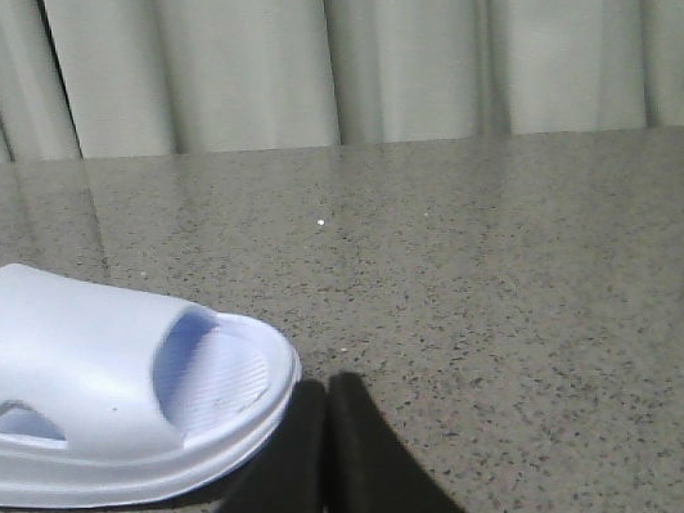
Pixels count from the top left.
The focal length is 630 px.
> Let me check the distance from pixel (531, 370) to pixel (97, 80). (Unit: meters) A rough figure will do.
~0.52m
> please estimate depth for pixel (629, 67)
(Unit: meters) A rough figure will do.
~0.59m
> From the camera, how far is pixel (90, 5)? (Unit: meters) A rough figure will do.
~0.59m
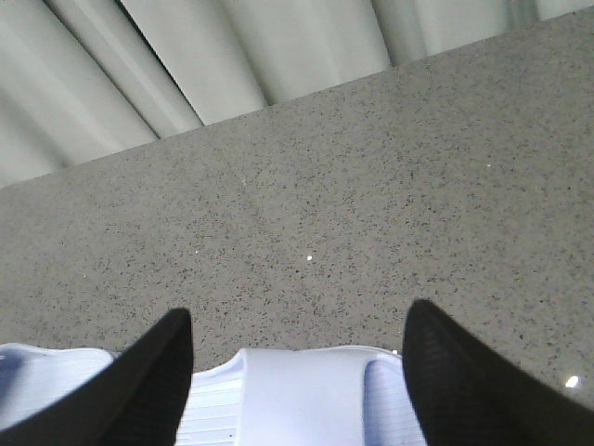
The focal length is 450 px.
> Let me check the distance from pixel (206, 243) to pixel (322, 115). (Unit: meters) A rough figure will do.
~0.21m
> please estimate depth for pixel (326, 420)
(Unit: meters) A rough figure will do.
~0.27m
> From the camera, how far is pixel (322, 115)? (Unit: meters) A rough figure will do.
~0.56m
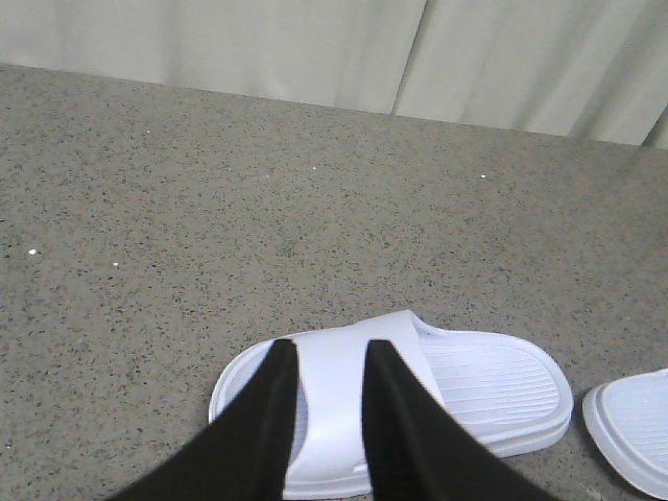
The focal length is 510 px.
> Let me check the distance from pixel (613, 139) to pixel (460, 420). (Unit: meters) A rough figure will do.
~0.54m
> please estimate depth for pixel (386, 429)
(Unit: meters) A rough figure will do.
~0.08m
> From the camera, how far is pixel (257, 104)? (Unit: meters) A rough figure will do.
~0.54m
